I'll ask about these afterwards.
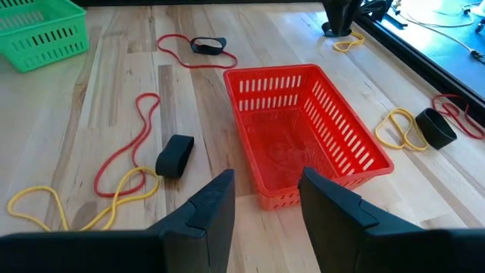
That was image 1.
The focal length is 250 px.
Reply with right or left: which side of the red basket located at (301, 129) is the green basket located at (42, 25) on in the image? Left
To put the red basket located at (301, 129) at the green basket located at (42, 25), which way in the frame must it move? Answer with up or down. Up
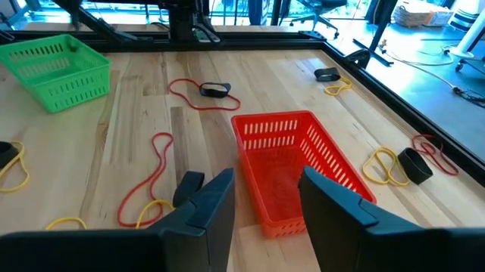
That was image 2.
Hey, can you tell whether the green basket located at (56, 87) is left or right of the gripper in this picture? Left
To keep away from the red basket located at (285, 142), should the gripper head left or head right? Left
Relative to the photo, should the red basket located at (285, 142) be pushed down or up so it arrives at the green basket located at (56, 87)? Up
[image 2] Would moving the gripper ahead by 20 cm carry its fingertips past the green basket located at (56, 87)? Nope
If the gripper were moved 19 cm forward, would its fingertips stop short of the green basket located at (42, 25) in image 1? Yep
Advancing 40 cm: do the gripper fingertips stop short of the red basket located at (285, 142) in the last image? Nope
